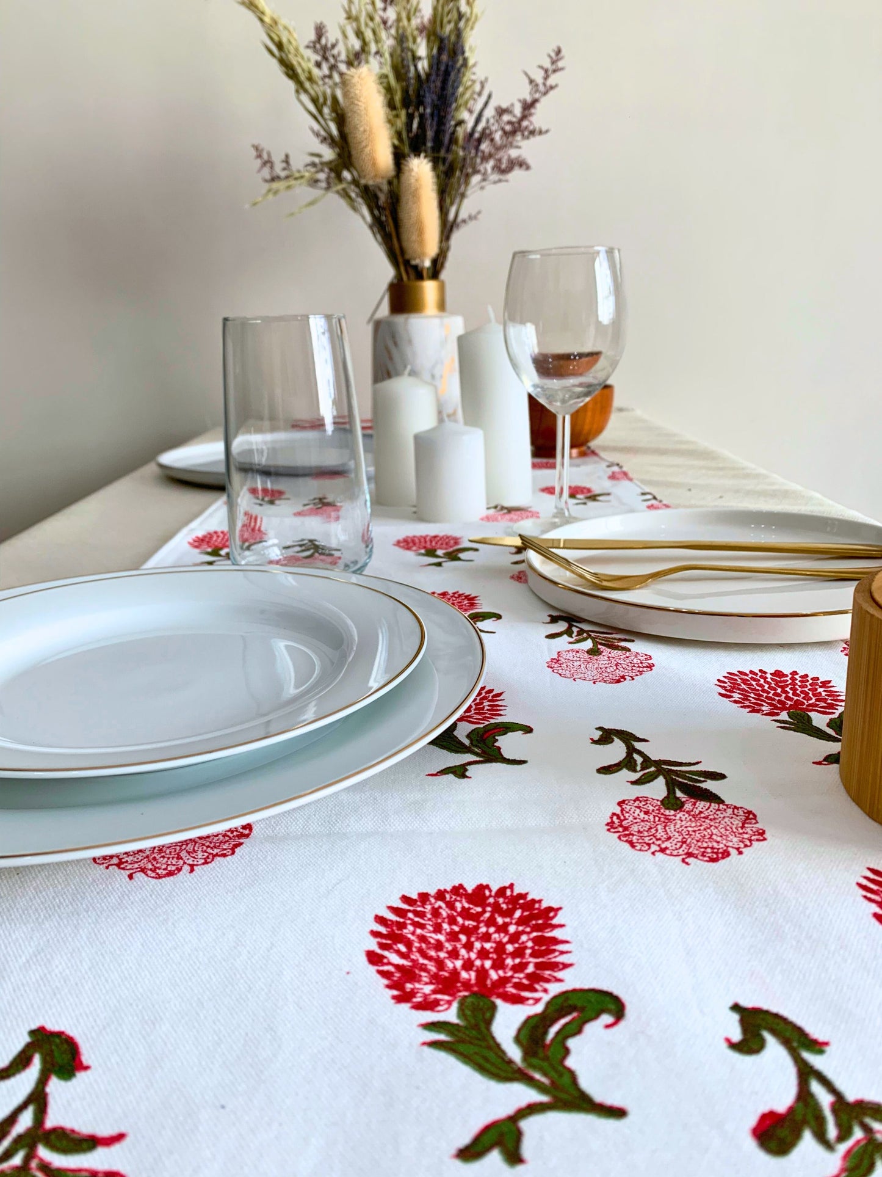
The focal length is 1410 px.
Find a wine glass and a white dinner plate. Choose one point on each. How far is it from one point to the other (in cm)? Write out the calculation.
Wine glass: at (563, 337), depth: about 91.5 cm
White dinner plate: at (213, 470), depth: about 116.5 cm
Gap across the image: about 27.6 cm
Depth gap = 116.5 - 91.5 = 25.0 cm
Straight-line distance = sqrt(gap across the image^2 + depth gap^2) = sqrt(27.6^2 + 25.0^2) = 37.2 cm
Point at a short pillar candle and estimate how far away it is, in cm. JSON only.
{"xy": [449, 473], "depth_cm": 102.4}
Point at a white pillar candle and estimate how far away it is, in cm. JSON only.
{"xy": [497, 413], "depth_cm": 107.8}
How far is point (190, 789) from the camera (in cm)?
60.7
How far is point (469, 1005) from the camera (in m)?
0.551
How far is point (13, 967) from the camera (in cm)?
56.7
